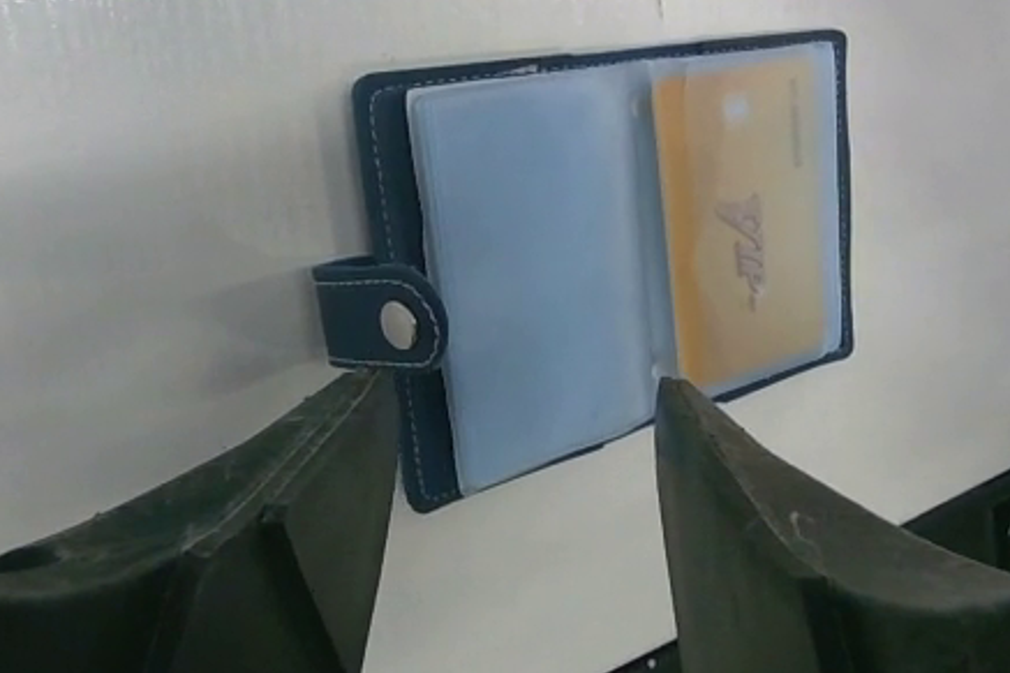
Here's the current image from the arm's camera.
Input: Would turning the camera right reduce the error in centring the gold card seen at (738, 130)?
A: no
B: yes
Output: B
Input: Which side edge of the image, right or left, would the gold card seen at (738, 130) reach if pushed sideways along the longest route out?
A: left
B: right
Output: A
